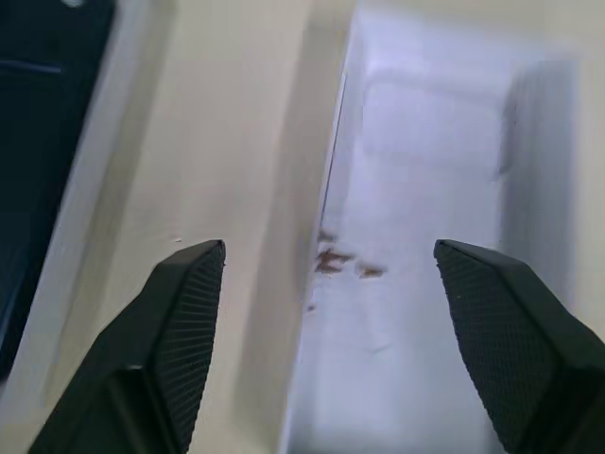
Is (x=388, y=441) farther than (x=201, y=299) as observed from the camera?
Yes

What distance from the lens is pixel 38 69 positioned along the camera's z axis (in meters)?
0.143

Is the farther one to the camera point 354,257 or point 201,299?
point 354,257

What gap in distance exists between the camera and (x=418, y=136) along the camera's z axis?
158mm

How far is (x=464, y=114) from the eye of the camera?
0.160 meters

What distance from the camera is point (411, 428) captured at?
0.128m

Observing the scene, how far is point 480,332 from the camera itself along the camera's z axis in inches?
3.09

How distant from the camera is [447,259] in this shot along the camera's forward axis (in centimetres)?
9.8

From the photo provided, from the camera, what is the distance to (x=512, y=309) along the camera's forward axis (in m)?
0.068

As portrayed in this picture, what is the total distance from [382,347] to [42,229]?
132mm

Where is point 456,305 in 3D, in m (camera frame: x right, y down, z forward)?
(0.039, 0.019, 0.092)

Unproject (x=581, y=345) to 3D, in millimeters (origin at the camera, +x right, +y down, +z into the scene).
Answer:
(45, 19, 59)

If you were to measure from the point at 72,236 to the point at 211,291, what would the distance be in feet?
0.260

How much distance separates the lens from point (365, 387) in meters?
0.132

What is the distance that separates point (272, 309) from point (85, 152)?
3.68 inches

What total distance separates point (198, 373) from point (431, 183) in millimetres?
120

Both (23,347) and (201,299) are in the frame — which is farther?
(23,347)
